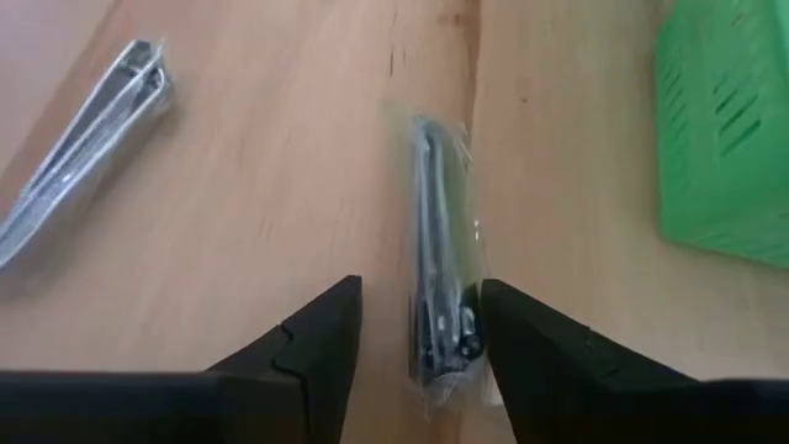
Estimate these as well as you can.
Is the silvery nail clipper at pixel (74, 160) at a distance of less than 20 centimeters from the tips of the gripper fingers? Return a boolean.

true

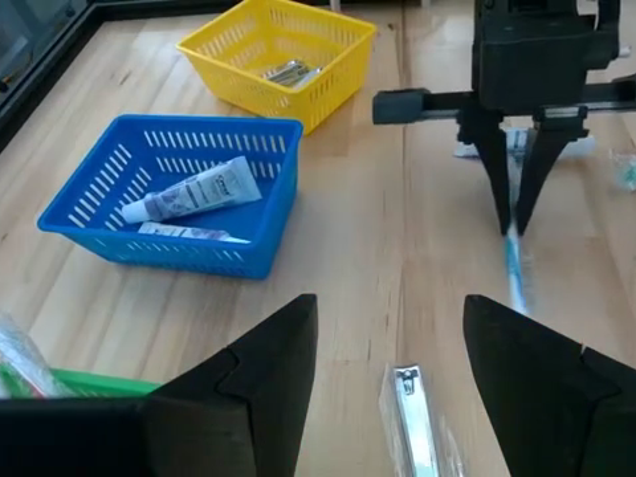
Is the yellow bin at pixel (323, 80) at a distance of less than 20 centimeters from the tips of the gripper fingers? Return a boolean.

false

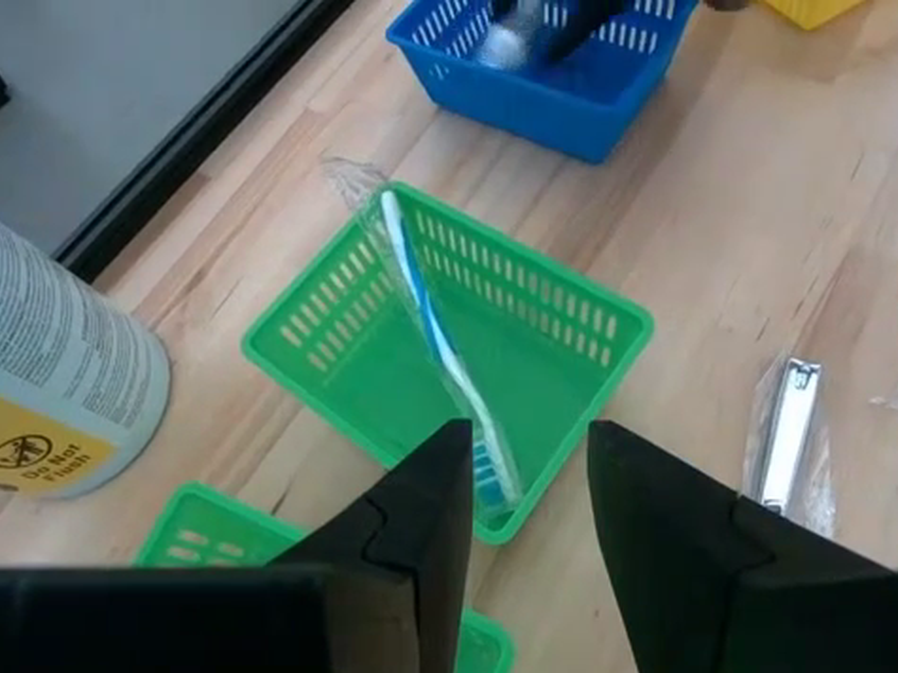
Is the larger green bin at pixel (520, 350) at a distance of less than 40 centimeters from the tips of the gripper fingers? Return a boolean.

true

